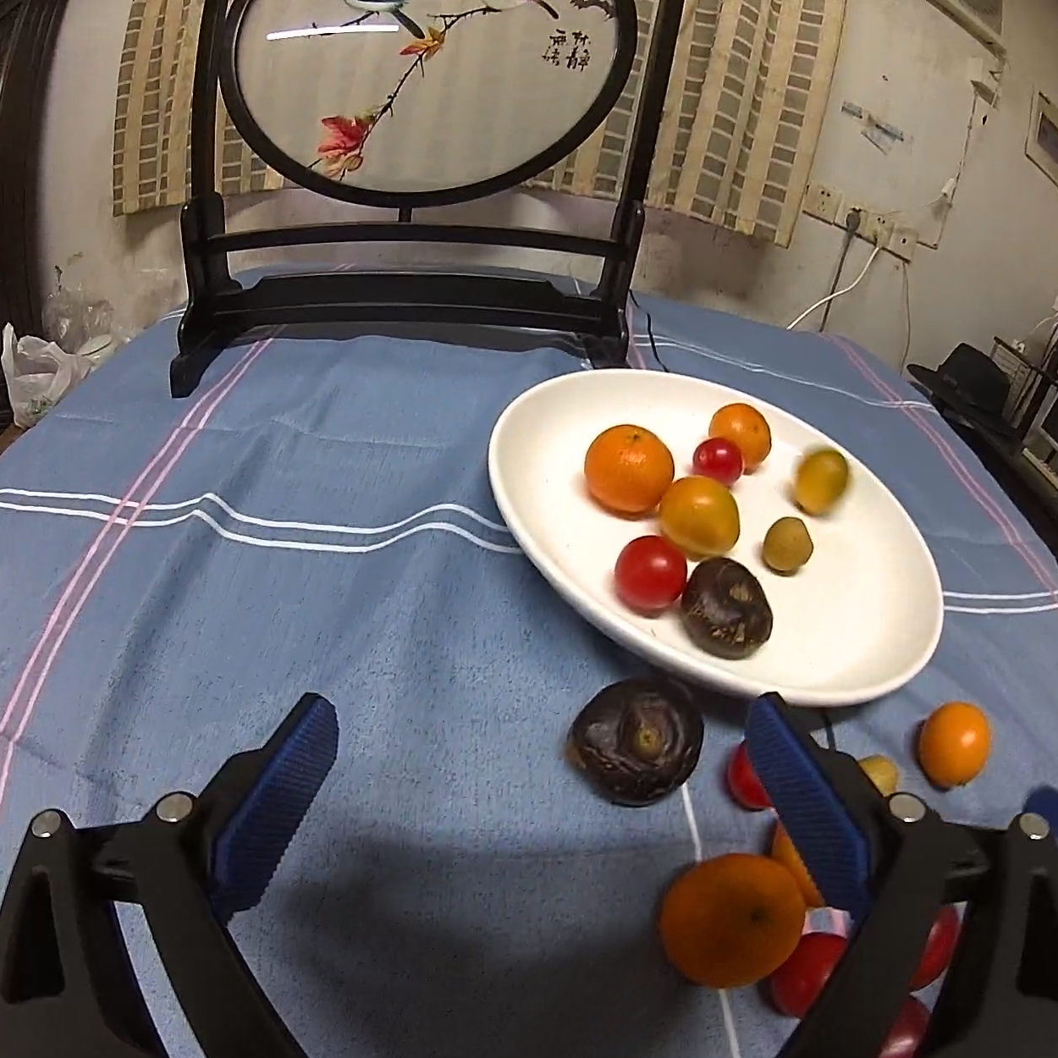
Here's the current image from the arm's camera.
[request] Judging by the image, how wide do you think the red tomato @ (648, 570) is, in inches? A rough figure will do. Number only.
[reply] 1
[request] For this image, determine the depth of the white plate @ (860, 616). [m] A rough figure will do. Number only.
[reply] 0.24
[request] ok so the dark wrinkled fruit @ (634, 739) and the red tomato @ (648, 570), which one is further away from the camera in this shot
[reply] red tomato
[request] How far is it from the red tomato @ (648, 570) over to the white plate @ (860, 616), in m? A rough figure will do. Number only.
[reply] 0.14
